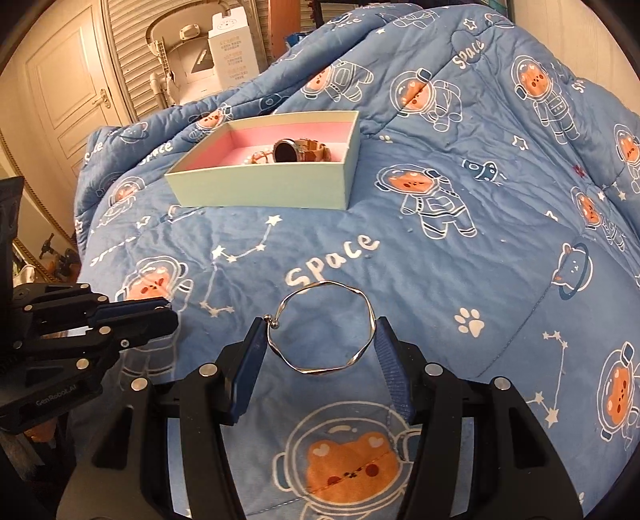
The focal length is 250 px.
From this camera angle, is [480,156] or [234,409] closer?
[234,409]

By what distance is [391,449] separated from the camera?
9.4 cm

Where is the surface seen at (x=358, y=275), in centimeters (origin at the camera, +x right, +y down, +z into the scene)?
(2.7, 1.2, 16.7)

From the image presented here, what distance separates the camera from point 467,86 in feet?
0.756

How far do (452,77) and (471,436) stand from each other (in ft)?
1.271

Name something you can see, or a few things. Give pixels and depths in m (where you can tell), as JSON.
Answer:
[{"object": "bangle", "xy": [322, 326]}, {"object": "box", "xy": [256, 192], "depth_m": 0.221}, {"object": "watch", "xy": [286, 150], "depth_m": 0.255}]

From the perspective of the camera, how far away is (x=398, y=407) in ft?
0.245

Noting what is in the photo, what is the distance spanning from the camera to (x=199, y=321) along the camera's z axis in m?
0.153

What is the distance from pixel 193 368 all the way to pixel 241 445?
0.188 feet

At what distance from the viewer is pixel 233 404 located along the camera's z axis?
6.6 cm

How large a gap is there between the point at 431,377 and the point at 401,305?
79mm

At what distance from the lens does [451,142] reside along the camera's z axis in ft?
0.872

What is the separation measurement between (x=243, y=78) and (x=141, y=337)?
0.676 meters

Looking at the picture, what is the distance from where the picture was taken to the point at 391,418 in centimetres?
10.6

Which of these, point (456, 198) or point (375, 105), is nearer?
point (456, 198)

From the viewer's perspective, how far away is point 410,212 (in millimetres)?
201

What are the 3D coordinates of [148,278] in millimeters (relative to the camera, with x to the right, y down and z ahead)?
(-153, 18, 182)

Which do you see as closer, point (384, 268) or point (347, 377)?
point (347, 377)
